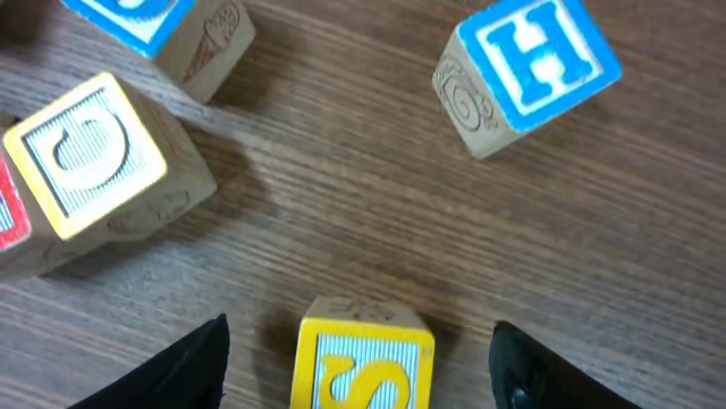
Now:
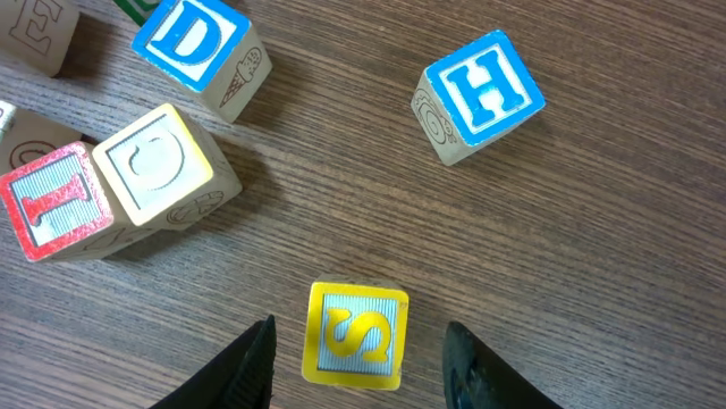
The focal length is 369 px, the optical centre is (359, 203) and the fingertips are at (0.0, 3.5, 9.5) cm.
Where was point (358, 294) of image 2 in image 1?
[365, 335]
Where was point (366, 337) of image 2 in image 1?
[376, 396]
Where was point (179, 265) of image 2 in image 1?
[137, 284]
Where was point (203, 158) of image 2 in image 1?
[154, 147]
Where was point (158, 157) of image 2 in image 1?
[94, 146]
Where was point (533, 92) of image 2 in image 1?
[605, 58]
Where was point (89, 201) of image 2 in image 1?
out of view
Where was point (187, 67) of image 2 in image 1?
[135, 24]
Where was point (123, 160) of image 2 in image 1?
[45, 150]
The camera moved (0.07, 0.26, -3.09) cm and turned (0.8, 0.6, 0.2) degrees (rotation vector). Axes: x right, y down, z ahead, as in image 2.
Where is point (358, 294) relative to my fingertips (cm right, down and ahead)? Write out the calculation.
In image 1: (365, 335)
Lens distortion: small
With the camera's turn undone = (365, 335) rotated by (-0.8, -0.6, -0.2) degrees = (362, 341)
Parallax in y = 341 - 294 = 47 px
Pixels from centre = 341 - 203 = 138 px
Depth = (focal length * move down - pixels from centre * move ahead) / parallax = (369 * 0.26 - 138 * (-3.09)) / 47 = (95.94 - (-426.42)) / 47 = 522.36 / 47 = 11.1 cm
Right of the camera = (x - centre x) * depth / focal length = (358 - 359) * 11.1 / 369 = 0.0 cm
Down from the camera = (y - centre y) * depth / focal length = (294 - 203) * 11.1 / 369 = 2.7 cm
From the fingertips = (right, down, depth) - fingertips = (0.0, 2.7, 11.1) - (0.0, 3.5, 9.5) = (0.0, -0.8, 1.6) cm
If I closed now, would that point be between the fingertips? no
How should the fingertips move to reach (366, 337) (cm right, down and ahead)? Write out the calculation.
In image 1: (376, 396)
Lens distortion: small
With the camera's turn undone = (376, 396) rotated by (-0.8, -0.6, -0.2) degrees = (373, 402)
Parallax in y = 402 - 337 = 65 px
Pixels from centre = 402 - 203 = 199 px
Depth = (focal length * move down - pixels from centre * move ahead) / parallax = (369 * 0.26 - 199 * (-3.09)) / 65 = (95.94 - (-614.91)) / 65 = 710.85 / 65 = 10.9 cm
Right of the camera = (x - centre x) * depth / focal length = (366 - 359) * 10.9 / 369 = 0.2 cm
Down from the camera = (y - centre y) * depth / focal length = (337 - 203) * 10.9 / 369 = 4.0 cm
From the fingertips = (right, down, depth) - fingertips = (0.2, 4.0, 10.9) - (0.0, 3.5, 9.5) = (0.2, 0.5, 1.4) cm
If I closed now, would that point be between the fingertips? maybe
